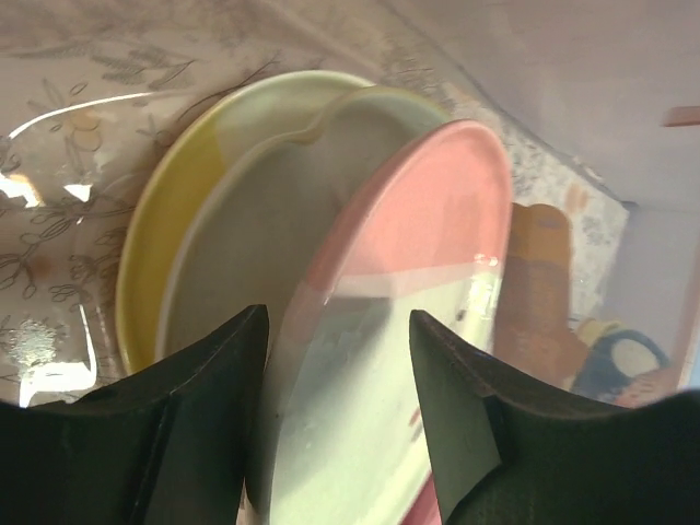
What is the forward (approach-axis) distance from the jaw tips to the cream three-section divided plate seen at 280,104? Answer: 9.8 centimetres
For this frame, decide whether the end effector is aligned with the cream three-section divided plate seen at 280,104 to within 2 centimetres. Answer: no
